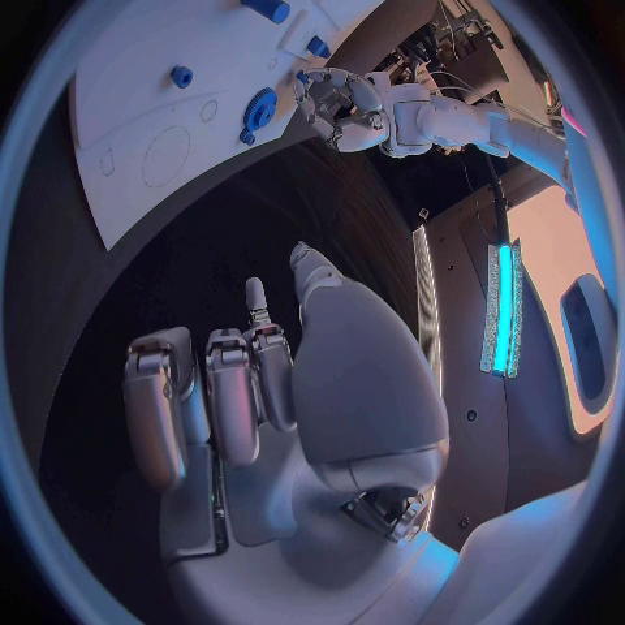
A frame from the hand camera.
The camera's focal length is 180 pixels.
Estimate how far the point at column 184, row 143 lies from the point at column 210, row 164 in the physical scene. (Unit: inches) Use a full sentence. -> The point at column 210, row 164 and the point at column 184, row 143 sit about 3.0 inches from each other.
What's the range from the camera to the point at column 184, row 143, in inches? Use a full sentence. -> In this image, the depth of the point at column 184, row 143 is roughly 5.4 inches.
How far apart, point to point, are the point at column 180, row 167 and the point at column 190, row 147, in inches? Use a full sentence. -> The distance of the point at column 180, row 167 from the point at column 190, row 147 is about 1.0 inches.
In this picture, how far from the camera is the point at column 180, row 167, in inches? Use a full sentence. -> The camera is separated from the point at column 180, row 167 by 6.2 inches.
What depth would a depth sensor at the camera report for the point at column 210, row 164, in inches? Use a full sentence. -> The depth of the point at column 210, row 164 is 8.2 inches.
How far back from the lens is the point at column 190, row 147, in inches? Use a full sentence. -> The range from the camera to the point at column 190, row 147 is 5.9 inches.
